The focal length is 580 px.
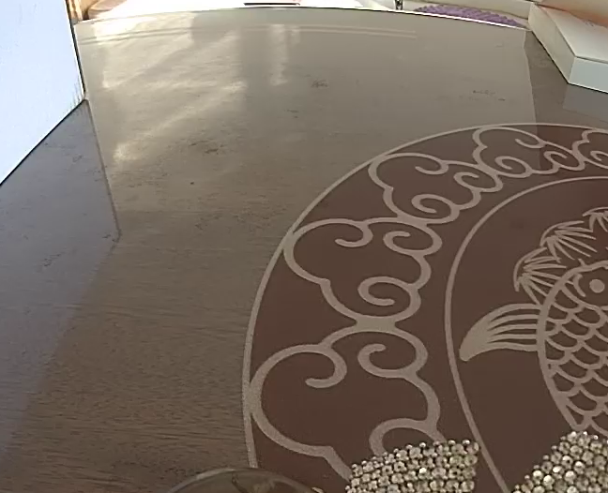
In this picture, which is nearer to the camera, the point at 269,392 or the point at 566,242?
the point at 269,392

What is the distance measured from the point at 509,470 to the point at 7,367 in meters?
0.143

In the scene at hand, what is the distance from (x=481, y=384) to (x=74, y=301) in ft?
0.415

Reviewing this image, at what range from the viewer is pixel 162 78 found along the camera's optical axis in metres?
0.330

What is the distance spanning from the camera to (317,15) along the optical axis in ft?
1.436

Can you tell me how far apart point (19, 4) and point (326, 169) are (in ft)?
0.580

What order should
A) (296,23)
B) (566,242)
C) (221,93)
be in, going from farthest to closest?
(296,23) → (221,93) → (566,242)

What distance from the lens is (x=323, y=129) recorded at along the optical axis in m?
0.265

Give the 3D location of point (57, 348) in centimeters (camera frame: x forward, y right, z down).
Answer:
(16.0, -7.3, 2.7)

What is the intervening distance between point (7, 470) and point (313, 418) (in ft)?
0.266

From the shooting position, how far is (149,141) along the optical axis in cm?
26.2

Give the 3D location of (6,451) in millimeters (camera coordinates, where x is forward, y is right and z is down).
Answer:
(130, -79, 49)

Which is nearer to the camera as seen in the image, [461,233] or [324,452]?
[324,452]

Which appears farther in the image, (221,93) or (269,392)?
(221,93)

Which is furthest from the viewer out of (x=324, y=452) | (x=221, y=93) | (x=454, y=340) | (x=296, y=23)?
(x=296, y=23)

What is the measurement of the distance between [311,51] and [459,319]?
247mm

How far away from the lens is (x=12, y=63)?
0.828ft

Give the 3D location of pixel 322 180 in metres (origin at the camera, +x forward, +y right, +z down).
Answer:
(0.228, 0.007, -0.026)

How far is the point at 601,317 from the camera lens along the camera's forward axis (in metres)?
0.169

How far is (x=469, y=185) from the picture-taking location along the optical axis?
0.229 meters

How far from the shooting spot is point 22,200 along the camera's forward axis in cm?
22.9

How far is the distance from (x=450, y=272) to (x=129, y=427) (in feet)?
0.362

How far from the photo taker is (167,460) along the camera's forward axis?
12.9 centimetres
